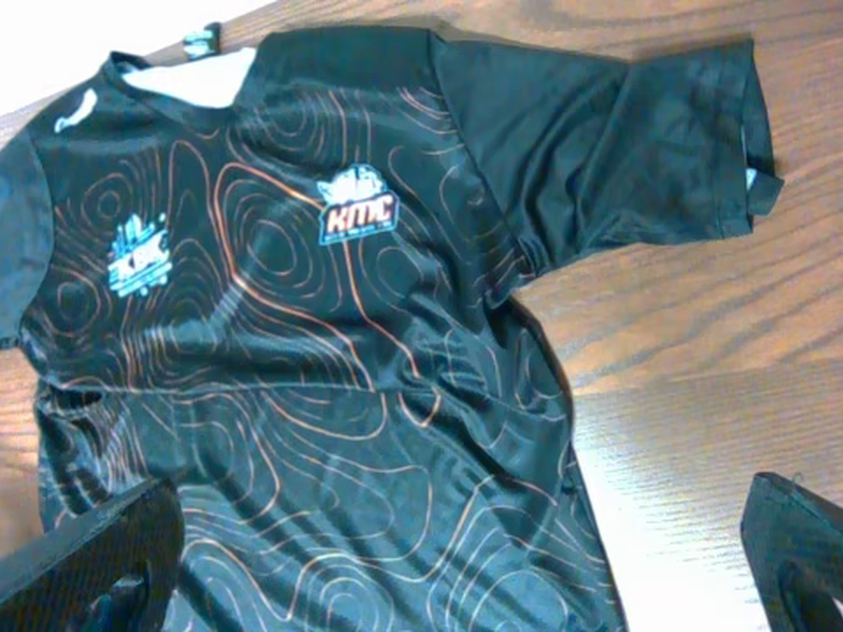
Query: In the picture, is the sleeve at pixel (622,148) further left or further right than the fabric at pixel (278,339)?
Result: right
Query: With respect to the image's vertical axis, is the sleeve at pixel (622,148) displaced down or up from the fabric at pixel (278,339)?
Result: up
